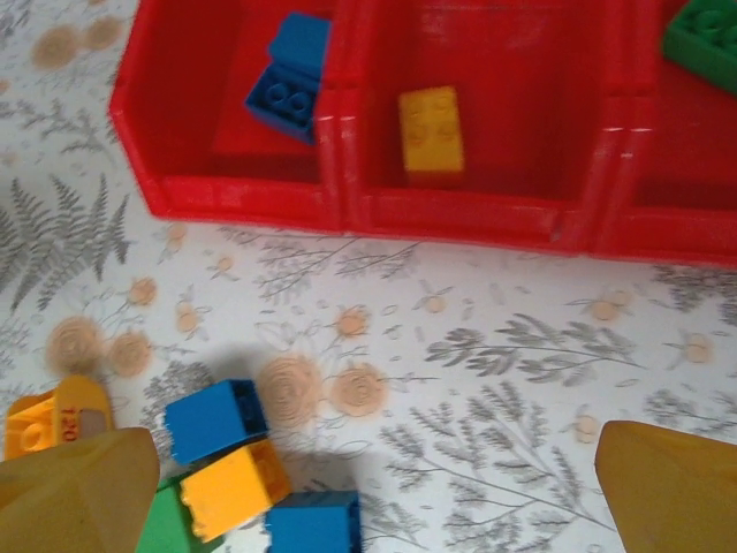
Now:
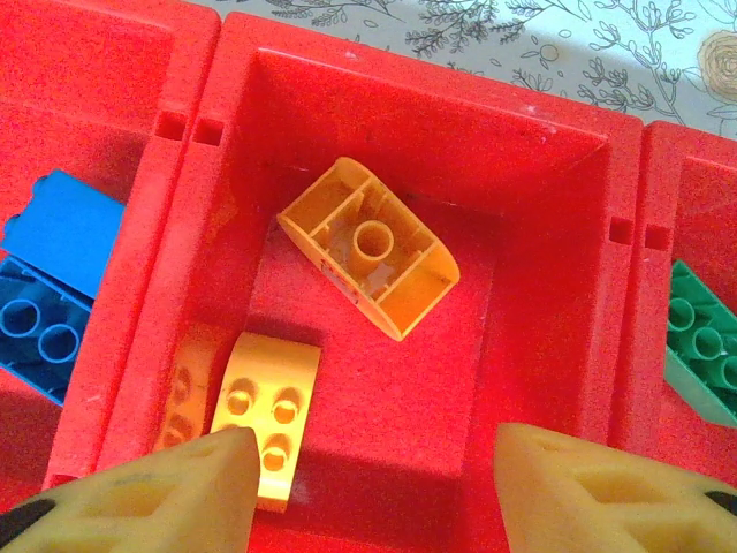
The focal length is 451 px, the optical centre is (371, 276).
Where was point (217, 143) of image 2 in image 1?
out of view
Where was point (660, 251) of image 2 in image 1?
out of view
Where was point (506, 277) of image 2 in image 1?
[567, 30]
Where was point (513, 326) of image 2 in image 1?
[571, 42]
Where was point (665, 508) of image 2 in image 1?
on the gripper
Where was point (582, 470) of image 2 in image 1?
on the gripper
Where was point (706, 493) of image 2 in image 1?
on the gripper
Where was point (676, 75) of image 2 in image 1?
out of view
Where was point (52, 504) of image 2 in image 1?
on the gripper
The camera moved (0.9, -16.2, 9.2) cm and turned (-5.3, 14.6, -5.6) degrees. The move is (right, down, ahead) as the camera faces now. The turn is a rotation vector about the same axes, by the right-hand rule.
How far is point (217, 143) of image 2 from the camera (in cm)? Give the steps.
Same point in image 1: out of view, so can't triangulate
Depth by eye ~ 11.6 cm
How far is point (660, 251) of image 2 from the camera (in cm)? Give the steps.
Same point in image 1: out of view, so can't triangulate
Depth by eye ~ 12.0 cm
